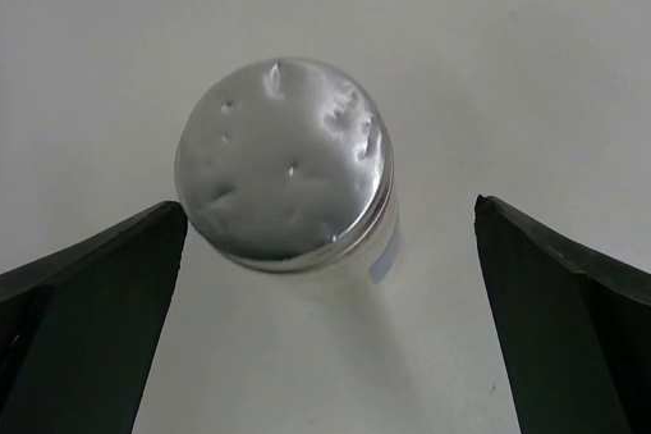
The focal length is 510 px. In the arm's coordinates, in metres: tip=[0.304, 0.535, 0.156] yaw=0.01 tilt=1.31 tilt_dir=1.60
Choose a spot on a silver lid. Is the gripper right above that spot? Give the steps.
Silver lid: pixel (285, 152)
Going straight down, the gripper lands at: (328, 209)
Error right in the picture: about -0.008 m
Error up in the picture: about 0.007 m
Picture right, in the arm's axes = (cos(yaw), sin(yaw)) = (cos(0.01), sin(0.01)) = (1.000, 0.010)
Picture up, in the arm's axes = (-sin(yaw), cos(yaw)) = (-0.010, 1.000)
Move = error right * picture right + error up * picture up = -0.008 * (1.000, 0.010) + 0.007 * (-0.010, 1.000) = (-0.008, 0.007) m
New position = tip + move = (0.304, 0.535) + (-0.008, 0.007) = (0.296, 0.542) m
Distance to move = sqrt((-0.008)^2 + 0.007^2) = 0.011 m
Lined up (within 0.02 m)? 0.011 < 0.02, so yes
